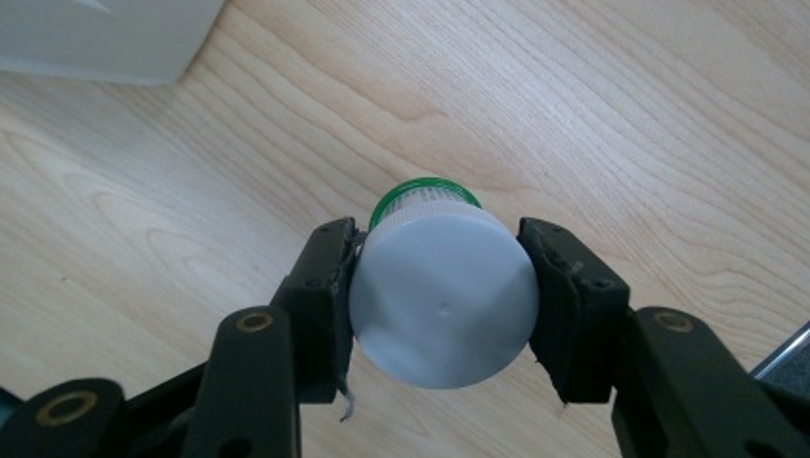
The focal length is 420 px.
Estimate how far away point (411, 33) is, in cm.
17.1
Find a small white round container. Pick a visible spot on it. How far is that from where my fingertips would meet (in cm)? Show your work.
Where the fingertips would meet: at (437, 252), depth ≈ 11.2 cm
Small white round container: at (442, 292), depth ≈ 8.5 cm
Ahead = object depth − fingertip depth = 8.5 − 11.2 = -2.7 cm
Right of the fingertips ≈ -0.1 cm
Down from the fingertips ≈ 0.7 cm
Straight-line distance = √(ahead² + right² + down²) = √((-2.7)² + (-0.1)² + 0.7²) = 2.8 cm
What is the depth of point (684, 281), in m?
0.192
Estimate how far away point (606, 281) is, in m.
0.074
